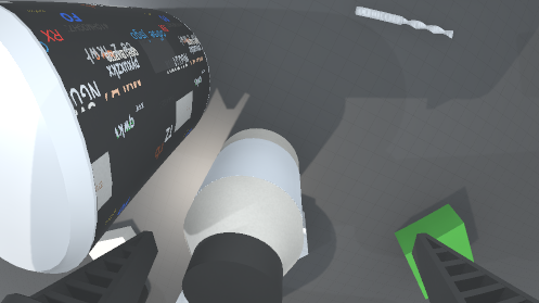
The left/right gap between the gripper fingers and the block located at (440, 229) measures 9.0 centimetres right.
Distance from the fingertips to the can: 8.2 centimetres.
Centering the claw on the point at (267, 70) means moving it 0.9 centimetres left and 5.0 centimetres up.
Horizontally, the drill bit is offset from the gripper to the right.
If you compare the bottle and the point at (256, 72), the one nearest the gripper jaws is the bottle.
The arm's lateral step to align the jaws with the point at (484, 212) is 13.5 centimetres right.
